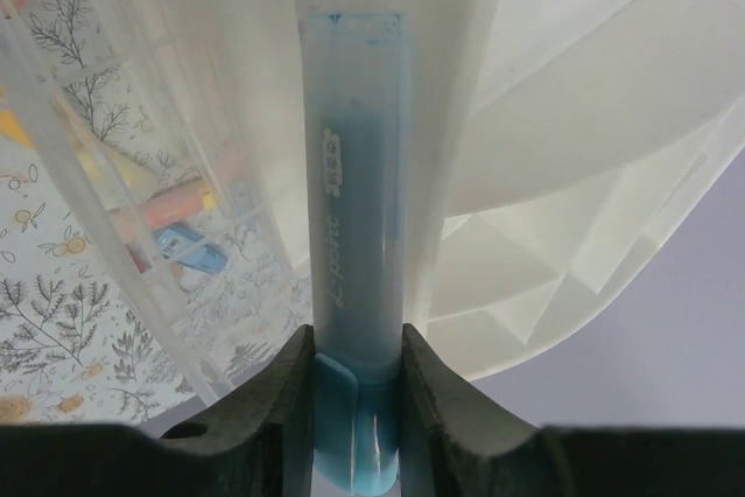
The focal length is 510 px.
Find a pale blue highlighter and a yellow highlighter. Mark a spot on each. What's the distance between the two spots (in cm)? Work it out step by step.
Pale blue highlighter: pixel (356, 41), depth ~ 8.9 cm
Yellow highlighter: pixel (139, 177), depth ~ 32.8 cm
Difference across the image ~ 14.4 cm
Depth difference = 32.8 - 8.9 = 23.9 cm
Straight-line distance = sqrt(difference across the image**2 + depth difference**2) = sqrt(14.4**2 + 23.9**2) = 27.9 cm
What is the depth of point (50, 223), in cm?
30.8
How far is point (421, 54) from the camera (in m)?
0.097
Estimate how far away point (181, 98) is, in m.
0.306
